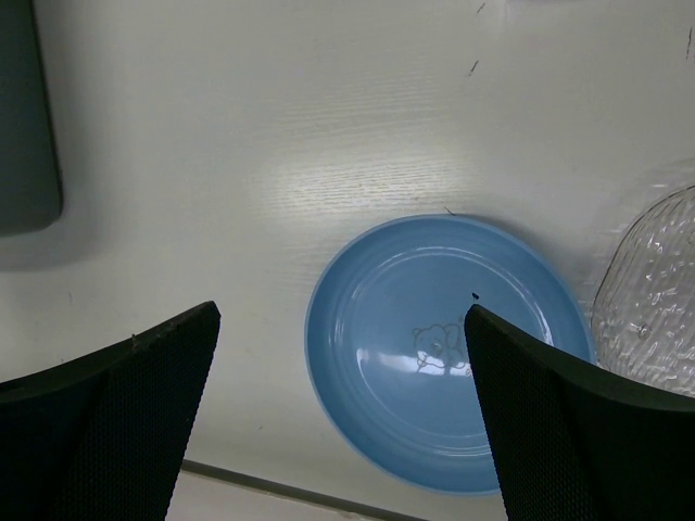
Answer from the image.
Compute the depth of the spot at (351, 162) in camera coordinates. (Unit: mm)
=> ~320 millimeters.
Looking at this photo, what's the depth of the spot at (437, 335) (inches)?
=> ~12.2 inches.
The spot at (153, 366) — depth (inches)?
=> ~4.0 inches.
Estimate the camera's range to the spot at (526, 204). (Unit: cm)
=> ~27.8 centimeters.
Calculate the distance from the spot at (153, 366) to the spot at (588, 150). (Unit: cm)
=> ~26.4 centimeters.
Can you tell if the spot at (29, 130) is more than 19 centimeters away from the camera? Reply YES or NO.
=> YES.
